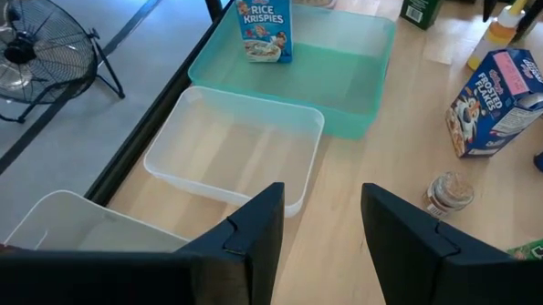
how much do we translate the arm in the plane perpendicular to the gripper's axis to target the small bottle at 502,30
0.269 m right / 0.065 m up
How far must you still advance to be level with the small bottle at 502,30?
~0.327 m
Is the fingertip distance to the spice jar shorter than 0.4 m?
Yes
